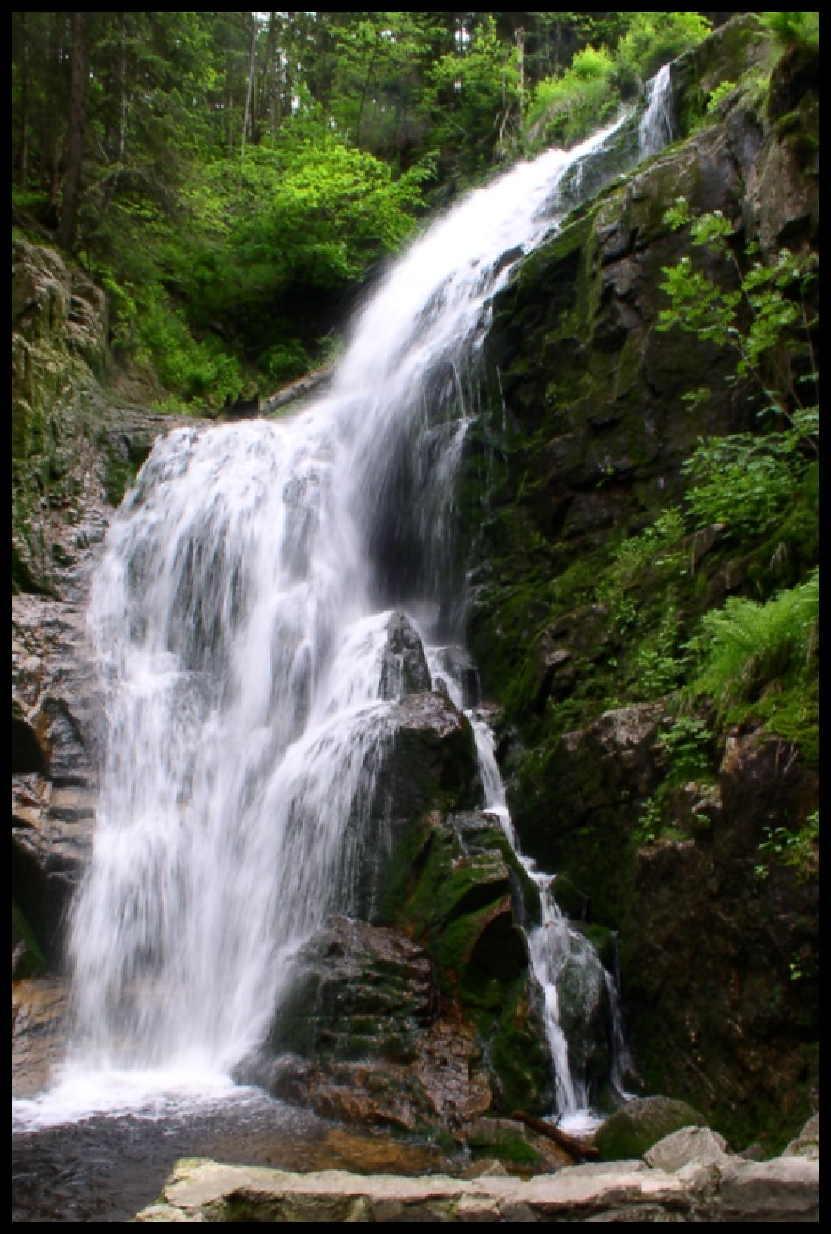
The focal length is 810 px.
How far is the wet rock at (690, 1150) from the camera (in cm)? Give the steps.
Endpoints: (643, 1160), (724, 1139)
Physical span ~ 37.4 cm
Apparent span = sqrt((724 - 643)**2 + (1160 - 1139)**2) = 84 px
Depth = focal length * physical span / apparent span = 810 * 37.4 / 84 = 360.6 cm
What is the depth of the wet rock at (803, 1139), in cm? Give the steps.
Endpoints: (816, 1113), (816, 1159)
Physical span ~ 20.3 cm
Apparent span = 1159 - 1113 = 46 px
Depth = focal length * physical span / apparent span = 810 * 20.3 / 46 = 357.5 cm
